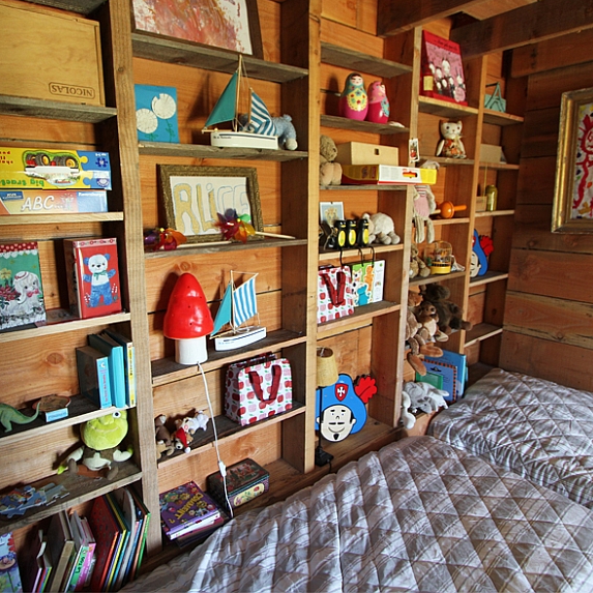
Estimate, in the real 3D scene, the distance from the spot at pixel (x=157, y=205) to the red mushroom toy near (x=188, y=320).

0.37 m

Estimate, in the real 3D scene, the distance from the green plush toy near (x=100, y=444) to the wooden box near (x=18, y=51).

1.03 m

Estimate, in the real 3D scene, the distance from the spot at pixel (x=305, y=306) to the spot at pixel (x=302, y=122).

0.62 m

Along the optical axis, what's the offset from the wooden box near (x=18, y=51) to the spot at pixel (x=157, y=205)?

0.42 m

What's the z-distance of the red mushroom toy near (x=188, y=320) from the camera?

1.56 m

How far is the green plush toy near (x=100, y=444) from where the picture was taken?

1.49 m

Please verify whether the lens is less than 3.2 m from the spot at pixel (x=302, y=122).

Yep

